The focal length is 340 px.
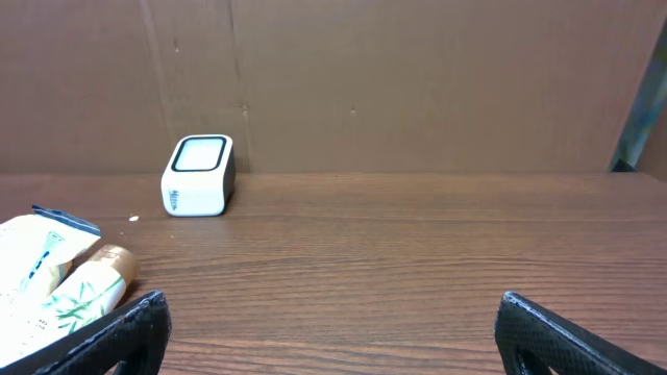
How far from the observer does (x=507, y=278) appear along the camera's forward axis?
36.8 cm

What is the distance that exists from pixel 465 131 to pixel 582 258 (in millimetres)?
284

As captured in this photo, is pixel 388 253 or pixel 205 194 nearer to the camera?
pixel 388 253

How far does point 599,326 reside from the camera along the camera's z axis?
0.308m

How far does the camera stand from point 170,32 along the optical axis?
555 millimetres

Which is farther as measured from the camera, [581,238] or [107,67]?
[107,67]

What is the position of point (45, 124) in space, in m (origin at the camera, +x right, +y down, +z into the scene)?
(-0.538, -0.116, 0.631)

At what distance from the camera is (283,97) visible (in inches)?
23.36

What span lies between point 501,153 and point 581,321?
370 mm

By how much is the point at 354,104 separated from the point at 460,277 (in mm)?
344

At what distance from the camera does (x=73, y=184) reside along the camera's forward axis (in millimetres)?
620

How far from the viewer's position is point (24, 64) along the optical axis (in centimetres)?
58.4

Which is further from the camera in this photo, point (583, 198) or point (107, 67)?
point (107, 67)

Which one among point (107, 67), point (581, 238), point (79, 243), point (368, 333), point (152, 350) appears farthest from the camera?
point (107, 67)

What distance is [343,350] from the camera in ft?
0.957

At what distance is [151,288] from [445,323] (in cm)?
30.8

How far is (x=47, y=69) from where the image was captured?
0.587 meters

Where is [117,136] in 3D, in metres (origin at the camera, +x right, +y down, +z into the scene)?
(-0.405, -0.093, 0.637)

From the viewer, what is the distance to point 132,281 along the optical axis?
377 millimetres

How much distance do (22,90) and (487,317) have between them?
2.677 feet

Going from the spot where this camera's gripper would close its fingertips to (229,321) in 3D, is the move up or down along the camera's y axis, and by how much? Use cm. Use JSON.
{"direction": "down", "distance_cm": 9.5}

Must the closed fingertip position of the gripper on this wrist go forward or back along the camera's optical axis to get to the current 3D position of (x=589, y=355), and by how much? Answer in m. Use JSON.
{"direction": "back", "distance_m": 0.033}

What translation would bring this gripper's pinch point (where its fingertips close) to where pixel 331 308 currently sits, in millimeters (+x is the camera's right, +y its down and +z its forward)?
(2, 87, 241)

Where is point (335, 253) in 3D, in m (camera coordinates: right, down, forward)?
(0.006, 0.083, 0.418)

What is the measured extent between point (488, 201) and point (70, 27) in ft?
2.427

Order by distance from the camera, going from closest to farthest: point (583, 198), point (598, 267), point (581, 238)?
1. point (598, 267)
2. point (581, 238)
3. point (583, 198)

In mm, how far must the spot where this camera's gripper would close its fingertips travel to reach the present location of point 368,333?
237
